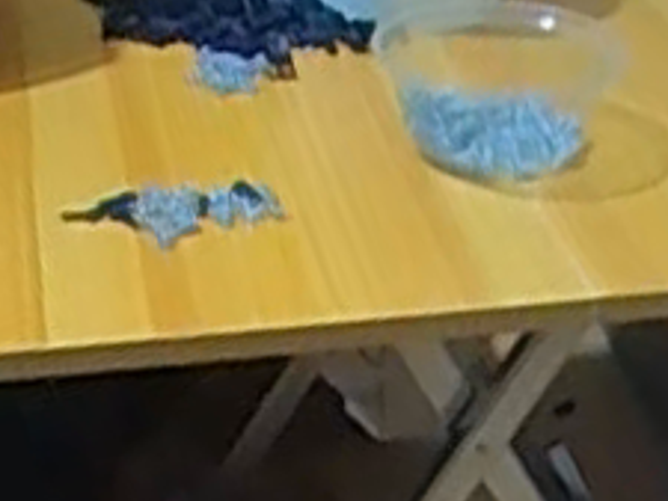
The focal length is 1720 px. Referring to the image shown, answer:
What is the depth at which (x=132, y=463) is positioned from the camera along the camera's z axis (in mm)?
1351

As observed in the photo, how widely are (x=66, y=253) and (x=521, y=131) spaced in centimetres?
25.1

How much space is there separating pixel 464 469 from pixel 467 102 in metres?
0.246

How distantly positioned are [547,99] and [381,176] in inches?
3.96

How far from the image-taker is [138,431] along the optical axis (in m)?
1.327

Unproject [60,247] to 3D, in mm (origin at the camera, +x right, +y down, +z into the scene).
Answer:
(-134, -2, 864)

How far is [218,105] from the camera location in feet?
3.255

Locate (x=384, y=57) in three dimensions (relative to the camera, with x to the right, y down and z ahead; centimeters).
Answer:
(2.9, -11.2, 99.8)

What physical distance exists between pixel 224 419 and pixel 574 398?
0.350 meters

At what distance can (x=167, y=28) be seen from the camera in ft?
3.476

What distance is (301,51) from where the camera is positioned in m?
1.055

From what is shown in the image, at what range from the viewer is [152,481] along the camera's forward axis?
136.1 cm

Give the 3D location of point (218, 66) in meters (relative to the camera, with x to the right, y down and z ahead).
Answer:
(-0.068, -0.109, 1.020)

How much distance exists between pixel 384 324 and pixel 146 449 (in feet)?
1.882

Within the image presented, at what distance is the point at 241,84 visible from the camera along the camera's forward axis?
1014 millimetres

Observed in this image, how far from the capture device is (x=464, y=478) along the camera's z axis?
3.449 ft

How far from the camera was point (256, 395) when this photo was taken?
4.309 ft
